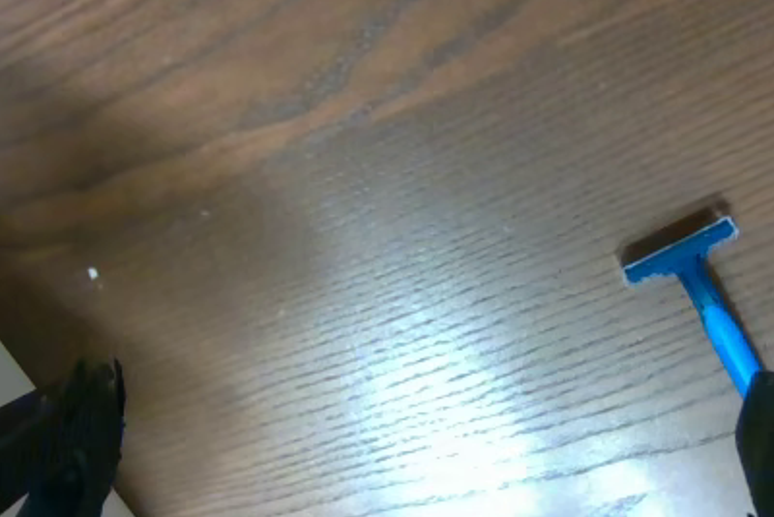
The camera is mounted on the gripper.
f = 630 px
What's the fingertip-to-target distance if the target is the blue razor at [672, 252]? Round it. 6 in.
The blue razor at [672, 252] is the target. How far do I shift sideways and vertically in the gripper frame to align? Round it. 3 in right, 2 in down.
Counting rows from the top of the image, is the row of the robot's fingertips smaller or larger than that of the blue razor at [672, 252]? Larger.
